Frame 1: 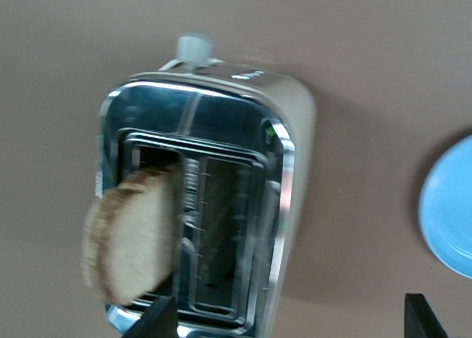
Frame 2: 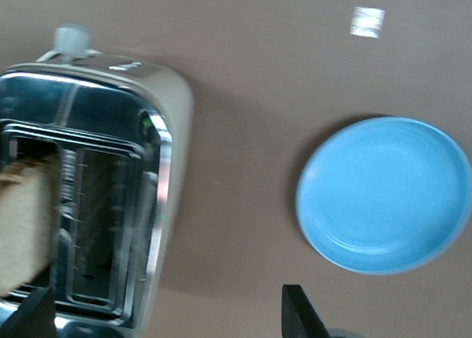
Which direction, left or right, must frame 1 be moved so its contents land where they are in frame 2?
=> left
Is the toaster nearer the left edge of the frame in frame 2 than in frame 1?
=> yes
